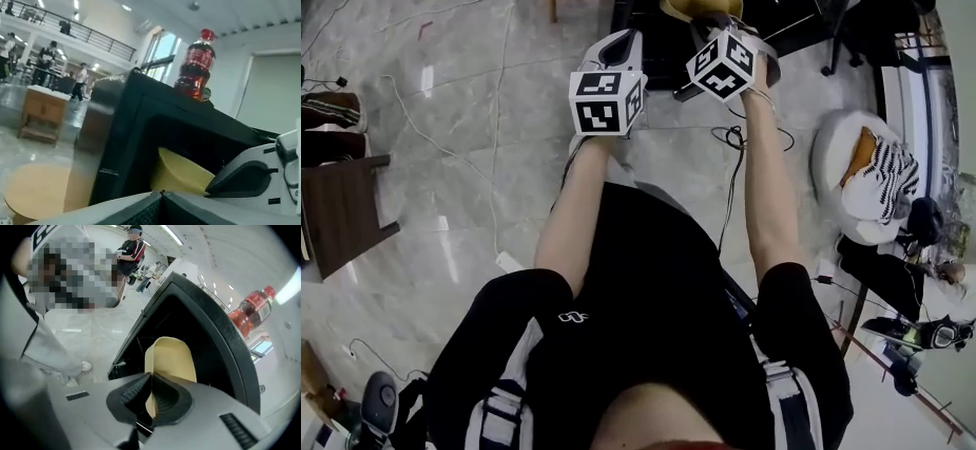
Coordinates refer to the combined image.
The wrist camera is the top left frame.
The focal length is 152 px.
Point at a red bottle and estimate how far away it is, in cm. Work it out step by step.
Location: (195, 63)
Endpoints: (184, 58), (211, 67)
Span in pixels = sqrt((211 - 184)**2 + (67 - 58)**2) = 28 px
True span ~ 5.3 cm
Depth = focal length * true span / span in pixels = 152 * 5.3 / 28 = 28.8 cm
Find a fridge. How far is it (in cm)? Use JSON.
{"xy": [131, 131], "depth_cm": 16.4}
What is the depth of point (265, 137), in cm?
31.8
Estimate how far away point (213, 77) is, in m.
2.803
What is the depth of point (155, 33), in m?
4.753
